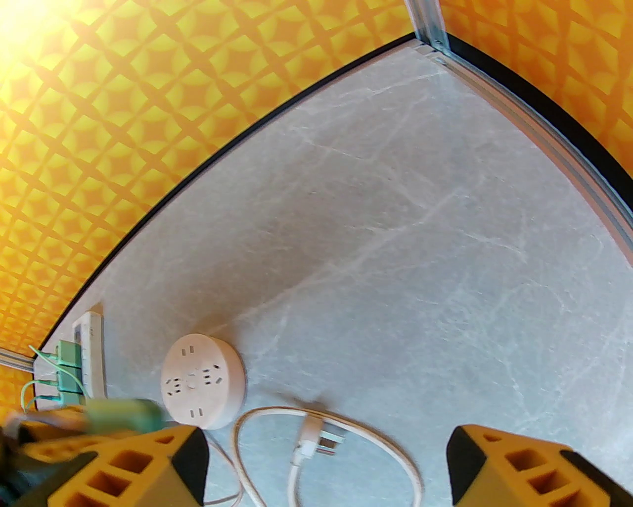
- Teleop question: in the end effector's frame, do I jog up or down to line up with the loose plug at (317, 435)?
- Move the gripper down.
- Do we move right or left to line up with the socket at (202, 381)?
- Left, as far as I can tell.
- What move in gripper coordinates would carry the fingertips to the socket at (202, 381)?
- It's 0.114 metres left, 0.144 metres down and 0.156 metres forward in the gripper's frame.
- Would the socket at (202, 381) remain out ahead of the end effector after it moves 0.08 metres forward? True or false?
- true
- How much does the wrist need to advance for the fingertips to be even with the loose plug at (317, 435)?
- I'd say 0.098 metres.
